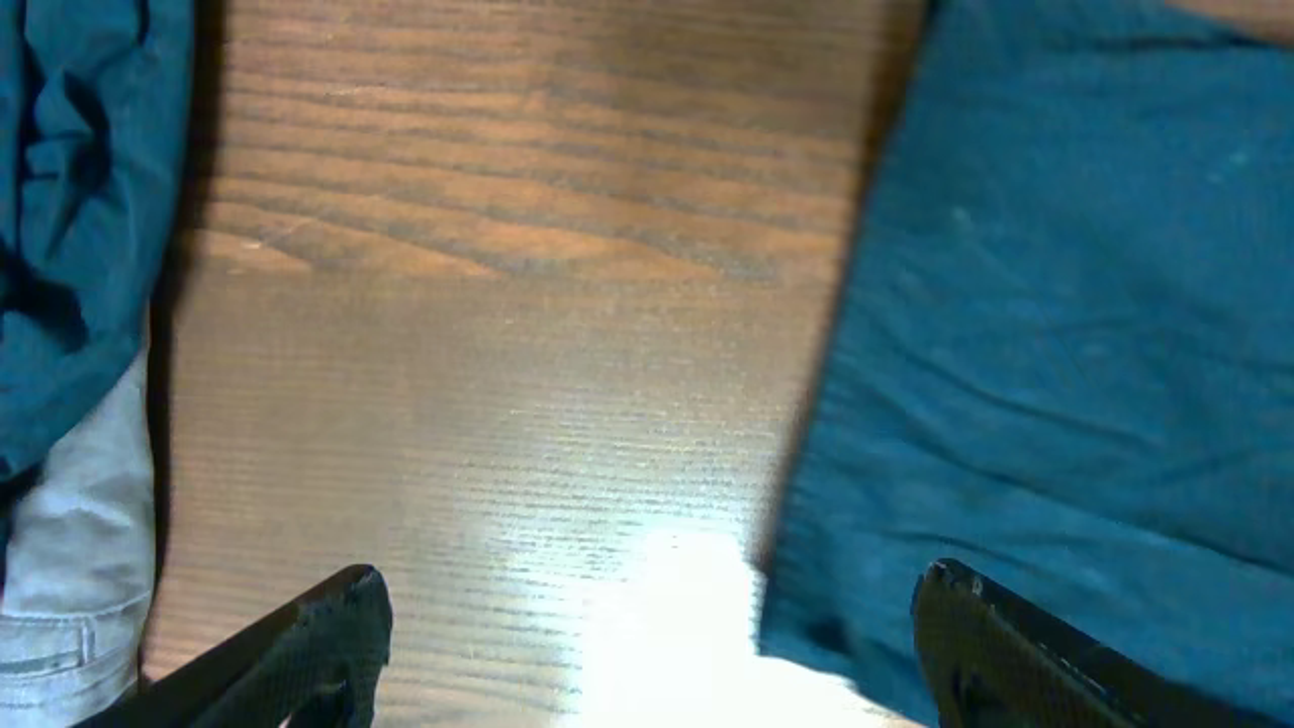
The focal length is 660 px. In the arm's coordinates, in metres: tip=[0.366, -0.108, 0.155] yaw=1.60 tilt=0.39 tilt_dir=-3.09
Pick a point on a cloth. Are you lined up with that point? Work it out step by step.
Cloth: at (77, 579)
Spot straight below the gripper: (655, 424)
Offset right in the picture ≈ -0.214 m
Offset up in the picture ≈ -0.057 m
Picture right, in the arm's axes = (cos(yaw), sin(yaw)) = (cos(1.60), sin(1.60)) = (-0.029, 1.000)
Picture up, in the arm's axes = (-sin(yaw), cos(yaw)) = (-1.000, -0.029)
Move = offset right × picture right + offset up × picture up = -0.214 × (-0.029, 1.000) + (-0.057) × (-1.000, -0.029) = (0.063, -0.212) m
Target = tip + move = (0.366, -0.108) + (0.063, -0.212) = (0.429, -0.320) m
Length of the move = √(0.063² + (-0.212)²) = 0.221 m
Lined up (within 0.02 m)? 0.221 ≥ 0.02, so no
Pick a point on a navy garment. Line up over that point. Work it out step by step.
Navy garment: at (1048, 437)
Spot straight below the gripper: (655, 424)
Offset right in the picture ≈ 0.153 m
Offset up in the picture ≈ -0.004 m
Picture right, in the arm's axes = (cos(yaw), sin(yaw)) = (cos(1.60), sin(1.60)) = (-0.029, 1.000)
Picture up, in the arm's axes = (-sin(yaw), cos(yaw)) = (-1.000, -0.029)
Move = offset right × picture right + offset up × picture up = 0.153 × (-0.029, 1.000) + (-0.004) × (-1.000, -0.029) = (0.000, 0.153) m
Target = tip + move = (0.366, -0.108) + (0.000, 0.153) = (0.366, 0.045) m
Length of the move = √(0.000² + 0.153²) = 0.153 m
Lined up before moving (within 0.02 m)? 0.153 ≥ 0.02, so no
